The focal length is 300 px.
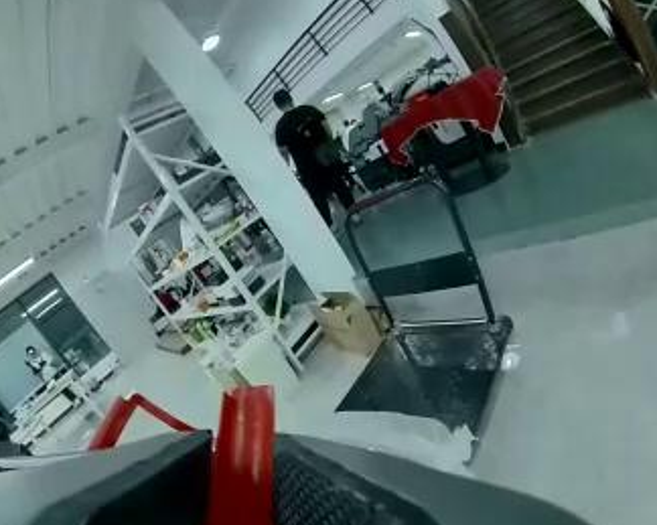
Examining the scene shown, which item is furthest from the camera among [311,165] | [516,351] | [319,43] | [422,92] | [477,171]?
[319,43]

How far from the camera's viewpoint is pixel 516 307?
4.925 feet

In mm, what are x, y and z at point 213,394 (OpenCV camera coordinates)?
(-949, 1145, 2362)

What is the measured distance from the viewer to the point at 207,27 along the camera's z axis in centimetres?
593.1

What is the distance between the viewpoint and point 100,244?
16.292ft

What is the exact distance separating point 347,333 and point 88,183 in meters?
4.339

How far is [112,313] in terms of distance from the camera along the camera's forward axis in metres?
4.895

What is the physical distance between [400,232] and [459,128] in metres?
1.387

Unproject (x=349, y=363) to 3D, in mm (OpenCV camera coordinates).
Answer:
(143, 609, 1833)

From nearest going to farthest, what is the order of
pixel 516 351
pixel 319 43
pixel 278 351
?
pixel 516 351 < pixel 278 351 < pixel 319 43

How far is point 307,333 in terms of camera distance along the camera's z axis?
2.154 meters

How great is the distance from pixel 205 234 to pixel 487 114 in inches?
76.97

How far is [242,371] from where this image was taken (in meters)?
1.695

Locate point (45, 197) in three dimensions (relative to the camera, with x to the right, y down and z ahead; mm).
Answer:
(-3639, -964, 2922)

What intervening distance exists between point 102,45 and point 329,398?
10.077 feet

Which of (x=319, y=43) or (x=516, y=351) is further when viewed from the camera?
(x=319, y=43)

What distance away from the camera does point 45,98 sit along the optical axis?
1.681 metres

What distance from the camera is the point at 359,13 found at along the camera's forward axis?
5.795 metres

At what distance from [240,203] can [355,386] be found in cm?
149.2

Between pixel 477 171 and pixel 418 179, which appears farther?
pixel 477 171

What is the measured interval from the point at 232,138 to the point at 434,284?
1440 mm

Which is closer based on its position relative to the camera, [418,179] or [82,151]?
[418,179]

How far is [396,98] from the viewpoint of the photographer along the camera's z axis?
243.8cm
